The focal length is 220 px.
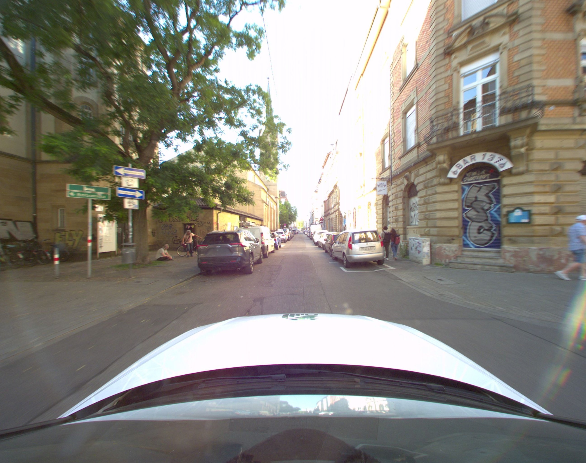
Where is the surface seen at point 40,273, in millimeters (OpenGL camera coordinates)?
(-9591, -1580, -8185)

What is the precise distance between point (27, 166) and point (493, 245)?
2139cm

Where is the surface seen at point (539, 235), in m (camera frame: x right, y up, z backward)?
(7.76, -0.17, -7.02)

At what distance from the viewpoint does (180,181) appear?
8.32 metres

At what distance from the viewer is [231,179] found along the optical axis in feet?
33.1

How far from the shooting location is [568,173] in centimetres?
697

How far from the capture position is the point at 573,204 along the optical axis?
7.29 metres

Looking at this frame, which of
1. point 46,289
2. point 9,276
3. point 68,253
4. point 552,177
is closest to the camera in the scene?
point 46,289

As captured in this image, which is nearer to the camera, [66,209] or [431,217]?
[431,217]

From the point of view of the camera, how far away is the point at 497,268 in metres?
7.30

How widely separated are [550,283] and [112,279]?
12663 mm

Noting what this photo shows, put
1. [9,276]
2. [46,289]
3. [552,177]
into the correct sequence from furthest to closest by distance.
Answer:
[9,276] → [552,177] → [46,289]

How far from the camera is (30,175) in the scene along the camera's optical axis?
441 inches

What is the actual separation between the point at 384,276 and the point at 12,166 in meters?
17.5

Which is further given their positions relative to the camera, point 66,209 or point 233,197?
point 66,209

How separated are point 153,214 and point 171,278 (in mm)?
2945

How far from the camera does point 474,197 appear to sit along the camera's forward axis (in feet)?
27.3

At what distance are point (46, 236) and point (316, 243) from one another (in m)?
19.6

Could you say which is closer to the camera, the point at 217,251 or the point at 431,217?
the point at 217,251

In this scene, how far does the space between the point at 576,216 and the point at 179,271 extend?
12.7m

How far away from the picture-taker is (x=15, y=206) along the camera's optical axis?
34.9ft

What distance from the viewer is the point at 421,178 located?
992 cm

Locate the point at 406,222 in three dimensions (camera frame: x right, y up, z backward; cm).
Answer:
(596, 41, -1191)
